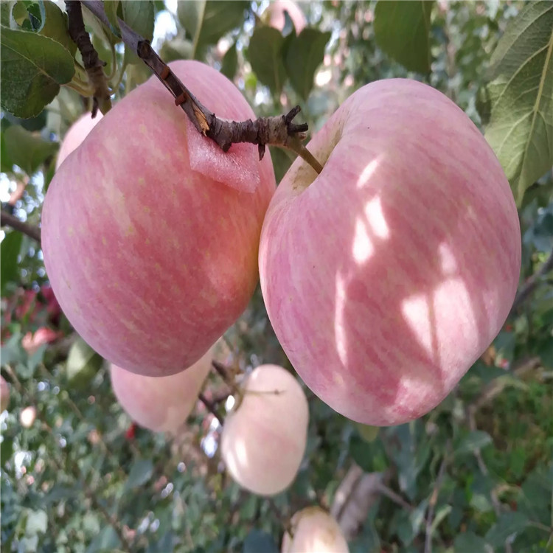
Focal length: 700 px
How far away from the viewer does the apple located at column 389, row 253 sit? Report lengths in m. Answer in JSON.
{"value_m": 0.164}
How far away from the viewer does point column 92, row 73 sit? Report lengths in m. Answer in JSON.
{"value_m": 0.208}
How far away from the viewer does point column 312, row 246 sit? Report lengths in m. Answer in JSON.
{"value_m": 0.167}
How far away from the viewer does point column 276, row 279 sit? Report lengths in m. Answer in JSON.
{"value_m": 0.174}
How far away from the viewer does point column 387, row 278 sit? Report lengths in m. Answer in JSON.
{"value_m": 0.164}
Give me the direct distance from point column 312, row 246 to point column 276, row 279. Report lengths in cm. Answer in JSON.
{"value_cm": 1.3}
